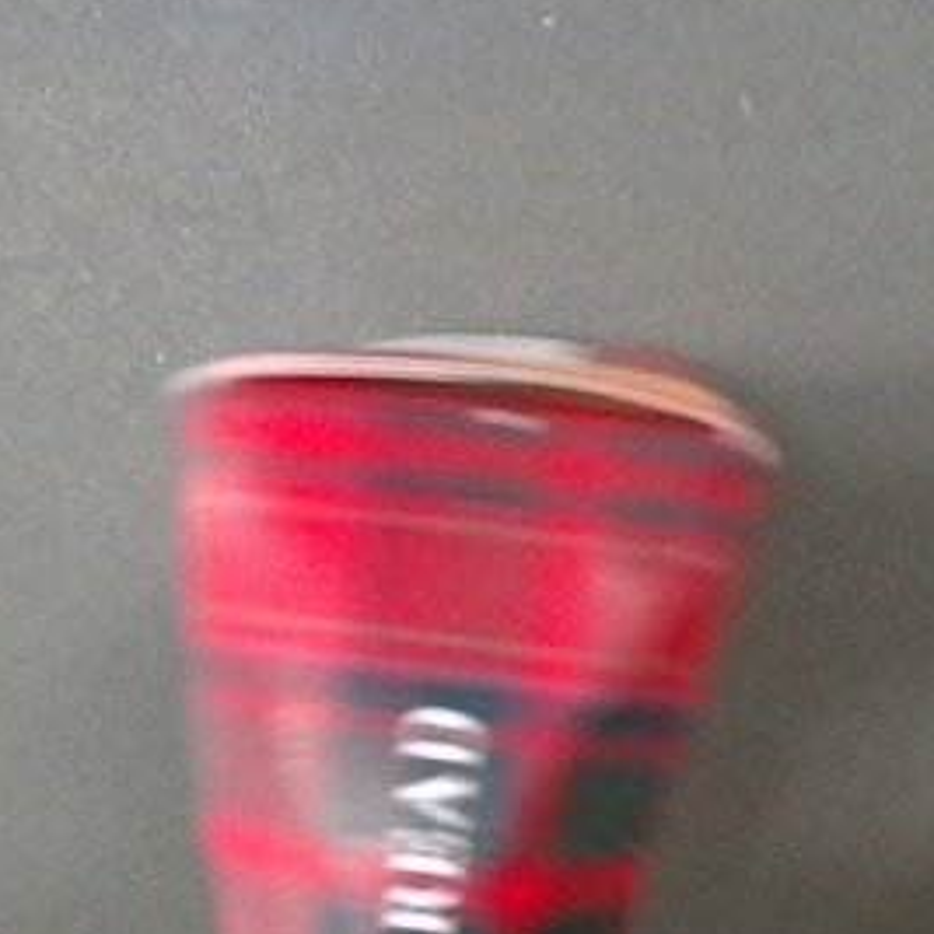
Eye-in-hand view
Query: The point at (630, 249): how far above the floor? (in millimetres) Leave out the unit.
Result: 0
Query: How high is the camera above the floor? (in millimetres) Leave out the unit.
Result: 186
